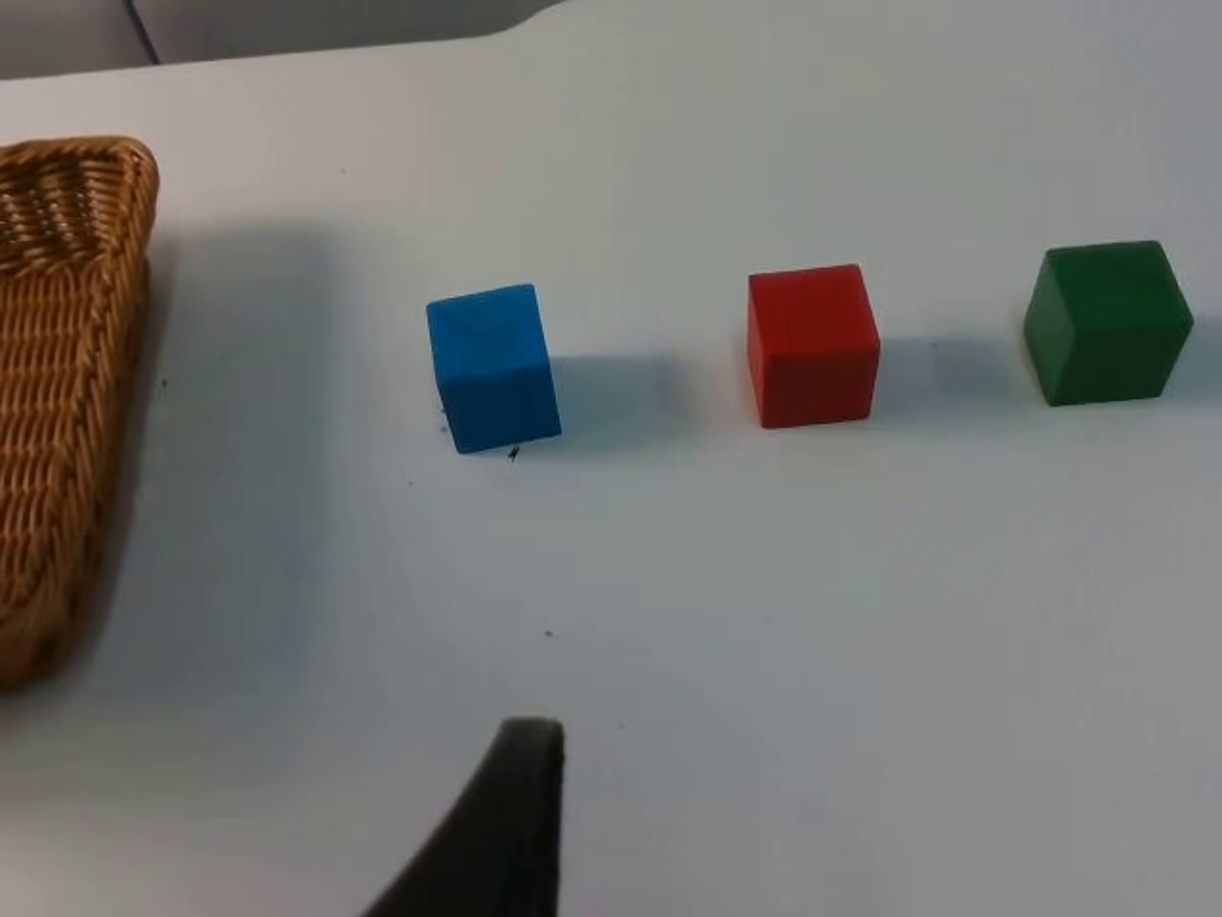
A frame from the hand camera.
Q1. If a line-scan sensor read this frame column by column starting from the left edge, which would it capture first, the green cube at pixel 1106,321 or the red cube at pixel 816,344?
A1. the red cube

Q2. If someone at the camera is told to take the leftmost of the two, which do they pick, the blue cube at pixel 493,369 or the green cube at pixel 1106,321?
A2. the blue cube

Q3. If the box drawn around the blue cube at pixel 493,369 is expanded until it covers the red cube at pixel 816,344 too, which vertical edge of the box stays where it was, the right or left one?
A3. left

